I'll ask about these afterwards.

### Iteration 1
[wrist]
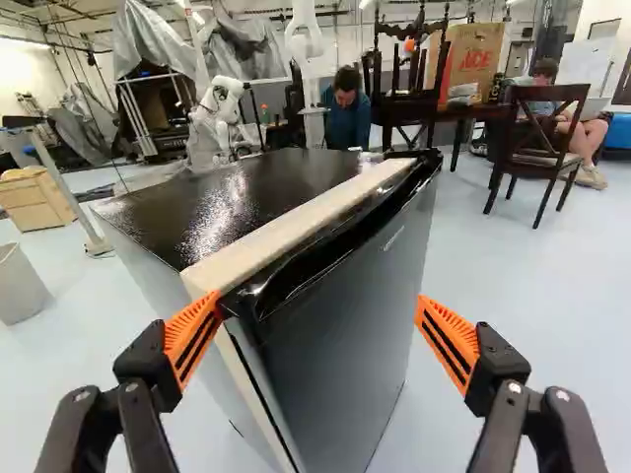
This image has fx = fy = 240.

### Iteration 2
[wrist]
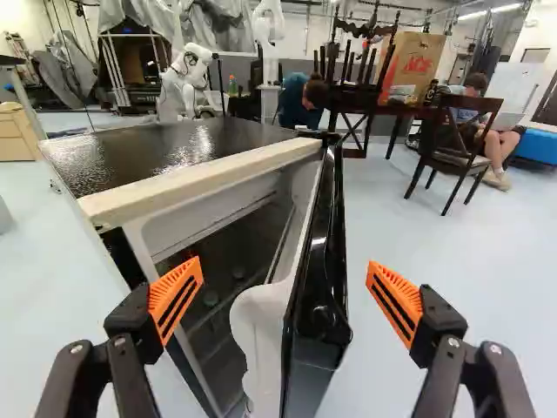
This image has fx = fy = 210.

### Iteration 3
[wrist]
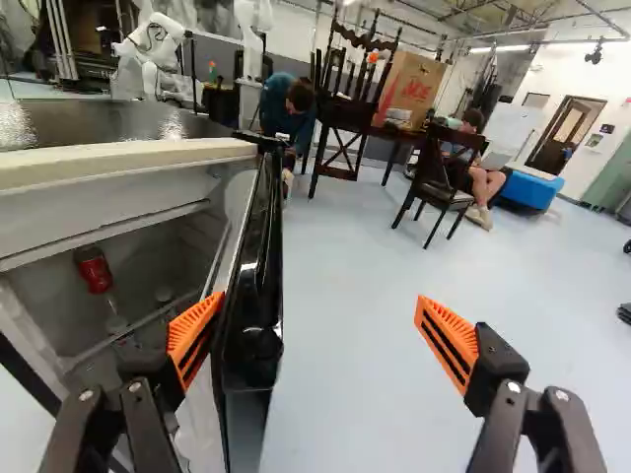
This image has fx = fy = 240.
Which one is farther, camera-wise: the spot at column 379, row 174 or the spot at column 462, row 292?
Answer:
The spot at column 379, row 174.
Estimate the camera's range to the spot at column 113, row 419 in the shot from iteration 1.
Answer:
0.10 m.
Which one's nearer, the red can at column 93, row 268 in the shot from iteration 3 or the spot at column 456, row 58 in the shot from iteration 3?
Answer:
The red can at column 93, row 268 in the shot from iteration 3.
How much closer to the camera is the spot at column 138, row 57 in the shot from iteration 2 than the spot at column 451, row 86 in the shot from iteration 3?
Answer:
2.26 m.
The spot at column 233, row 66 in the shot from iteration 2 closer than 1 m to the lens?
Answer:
No.
